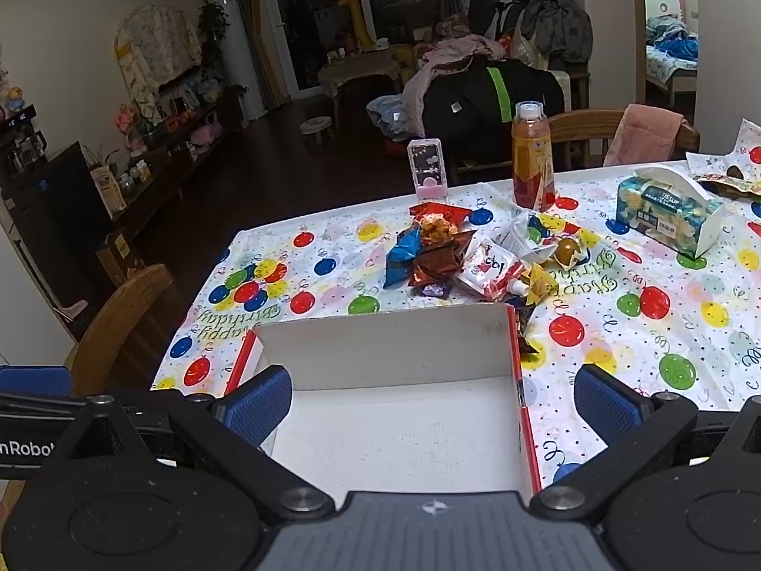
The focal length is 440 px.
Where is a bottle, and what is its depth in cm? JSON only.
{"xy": [534, 180], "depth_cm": 69.8}
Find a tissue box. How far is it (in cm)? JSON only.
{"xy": [658, 201], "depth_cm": 58.5}
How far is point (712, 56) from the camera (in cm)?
103.2
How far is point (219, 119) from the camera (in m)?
3.762
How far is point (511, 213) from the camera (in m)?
0.736
